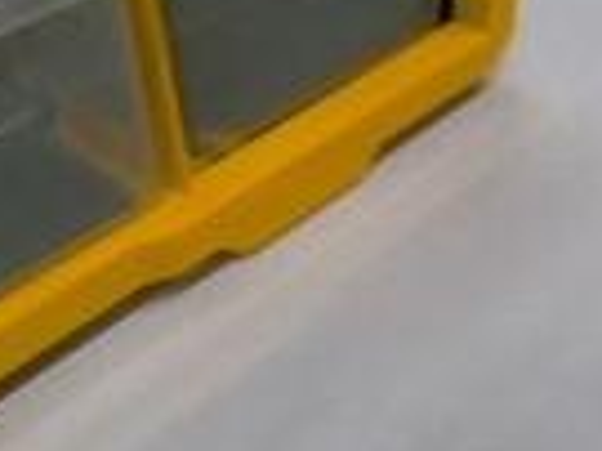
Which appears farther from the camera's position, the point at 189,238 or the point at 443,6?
the point at 443,6

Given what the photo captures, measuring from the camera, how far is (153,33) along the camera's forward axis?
0.240m

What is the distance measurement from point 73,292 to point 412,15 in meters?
0.144

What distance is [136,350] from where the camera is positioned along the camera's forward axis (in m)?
0.256

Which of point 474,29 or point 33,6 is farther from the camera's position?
point 474,29

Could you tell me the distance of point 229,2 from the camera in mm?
259

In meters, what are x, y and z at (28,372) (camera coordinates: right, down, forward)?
(-0.071, 0.039, 0.253)

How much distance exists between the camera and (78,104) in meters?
0.237

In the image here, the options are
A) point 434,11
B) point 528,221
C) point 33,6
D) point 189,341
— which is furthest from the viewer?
point 434,11

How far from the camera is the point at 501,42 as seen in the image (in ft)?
1.088

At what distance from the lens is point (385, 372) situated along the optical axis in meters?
0.242

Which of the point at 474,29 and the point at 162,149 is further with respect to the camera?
the point at 474,29

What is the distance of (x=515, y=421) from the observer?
227 millimetres

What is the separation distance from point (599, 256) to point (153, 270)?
0.406 feet

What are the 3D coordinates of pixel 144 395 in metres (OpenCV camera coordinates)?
(-0.039, 0.043, 0.243)

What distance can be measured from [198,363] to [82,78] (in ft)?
0.249

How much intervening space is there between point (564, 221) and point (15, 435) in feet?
0.538

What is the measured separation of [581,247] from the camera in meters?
0.274

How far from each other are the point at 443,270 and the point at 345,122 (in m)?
0.054

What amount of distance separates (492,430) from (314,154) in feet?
0.329

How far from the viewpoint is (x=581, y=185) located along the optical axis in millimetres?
297

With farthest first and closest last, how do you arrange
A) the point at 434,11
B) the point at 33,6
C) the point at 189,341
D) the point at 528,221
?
the point at 434,11, the point at 528,221, the point at 189,341, the point at 33,6

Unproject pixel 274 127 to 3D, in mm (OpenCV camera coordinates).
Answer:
(-8, -28, 289)
